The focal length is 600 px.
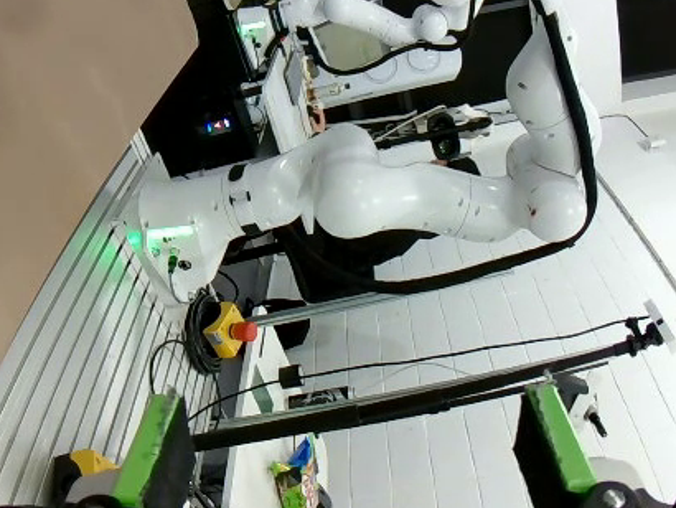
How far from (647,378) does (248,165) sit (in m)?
2.349

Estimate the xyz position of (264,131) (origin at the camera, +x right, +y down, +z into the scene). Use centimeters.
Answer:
(-30.3, -50.2, 239.9)

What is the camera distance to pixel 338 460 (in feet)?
8.501

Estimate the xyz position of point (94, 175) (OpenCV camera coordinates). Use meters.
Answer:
(-0.240, -0.076, 0.552)

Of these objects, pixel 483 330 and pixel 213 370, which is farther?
pixel 483 330

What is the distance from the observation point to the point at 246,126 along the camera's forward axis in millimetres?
2626

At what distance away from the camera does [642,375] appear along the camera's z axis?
2.531 metres

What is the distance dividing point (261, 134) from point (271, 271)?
48.23 inches

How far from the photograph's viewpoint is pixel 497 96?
494.0 cm

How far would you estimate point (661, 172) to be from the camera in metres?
3.768

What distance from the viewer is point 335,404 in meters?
0.756

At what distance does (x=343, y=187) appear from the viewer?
0.834 metres

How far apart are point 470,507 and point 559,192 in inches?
70.88

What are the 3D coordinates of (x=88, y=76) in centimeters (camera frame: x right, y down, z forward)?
(-26.1, -18.2, 56.4)

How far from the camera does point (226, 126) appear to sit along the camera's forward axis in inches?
107.16

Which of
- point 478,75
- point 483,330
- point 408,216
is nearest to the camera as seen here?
point 408,216

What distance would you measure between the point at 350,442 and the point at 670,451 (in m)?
1.439

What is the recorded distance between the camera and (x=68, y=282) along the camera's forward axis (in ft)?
2.307

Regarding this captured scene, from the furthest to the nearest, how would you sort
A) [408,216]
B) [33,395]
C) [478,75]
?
[478,75] > [408,216] > [33,395]

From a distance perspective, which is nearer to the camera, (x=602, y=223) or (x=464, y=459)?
(x=464, y=459)

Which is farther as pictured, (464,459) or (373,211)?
(464,459)

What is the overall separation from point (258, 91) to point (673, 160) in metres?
3.240
